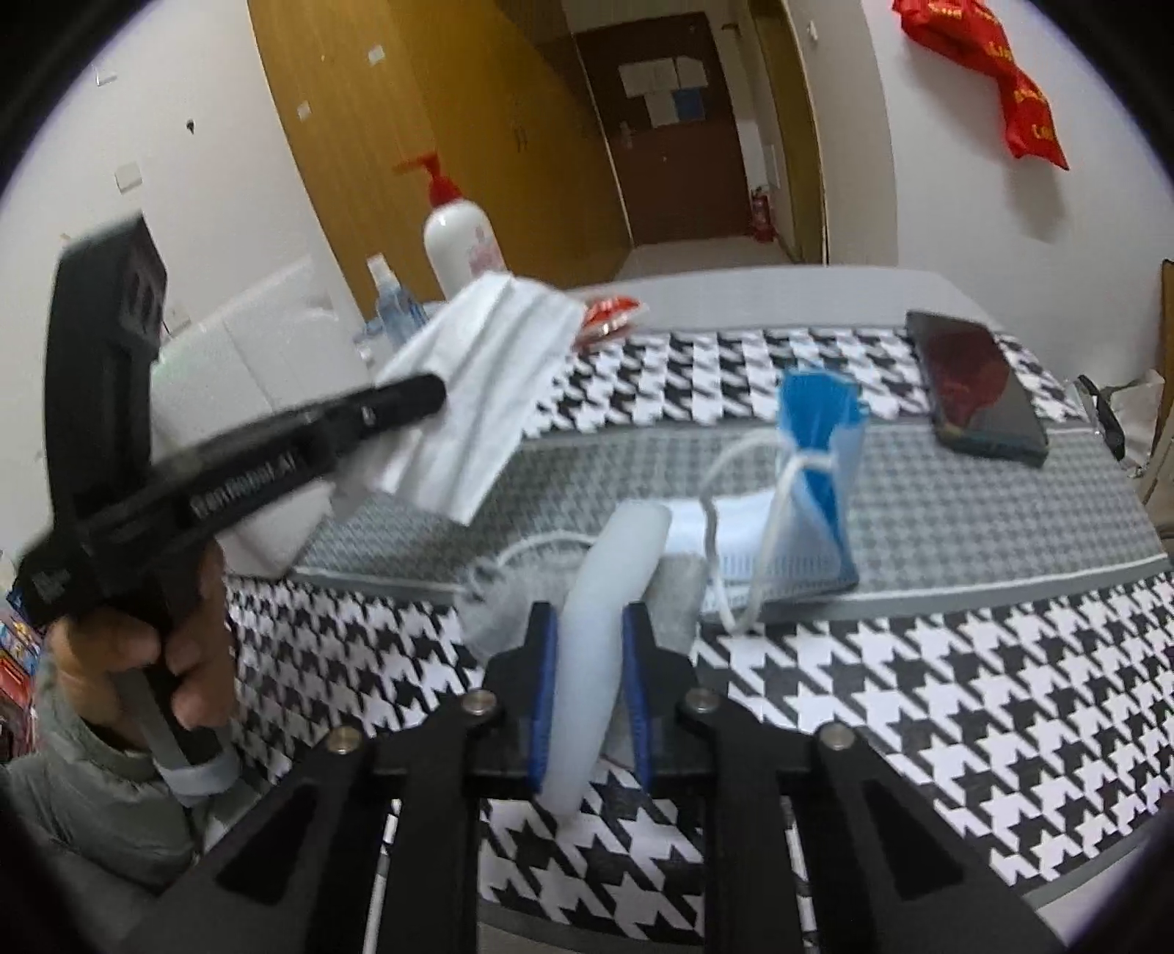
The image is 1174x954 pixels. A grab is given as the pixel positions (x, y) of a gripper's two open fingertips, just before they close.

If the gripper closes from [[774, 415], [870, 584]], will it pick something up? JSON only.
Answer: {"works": true}

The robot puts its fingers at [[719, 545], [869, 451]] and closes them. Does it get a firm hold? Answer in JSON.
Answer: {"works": true}

